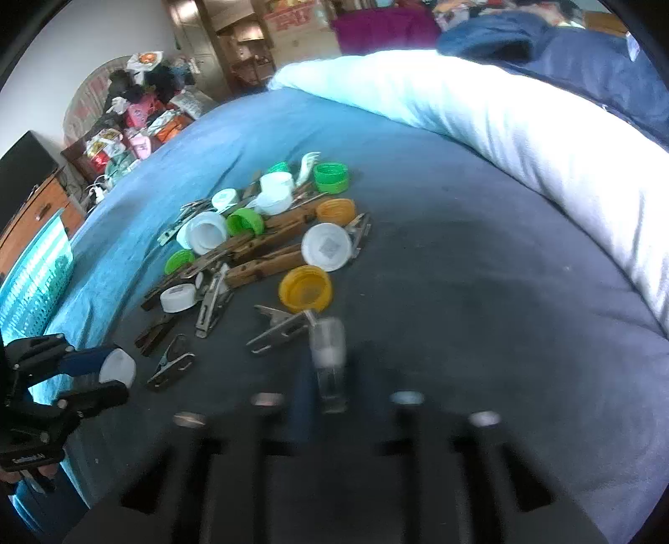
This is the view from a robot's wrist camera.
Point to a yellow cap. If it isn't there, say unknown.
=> column 305, row 288
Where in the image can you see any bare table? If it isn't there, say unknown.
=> unknown
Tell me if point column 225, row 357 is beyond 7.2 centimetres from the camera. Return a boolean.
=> true
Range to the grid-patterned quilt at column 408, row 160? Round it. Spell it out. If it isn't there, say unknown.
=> unknown
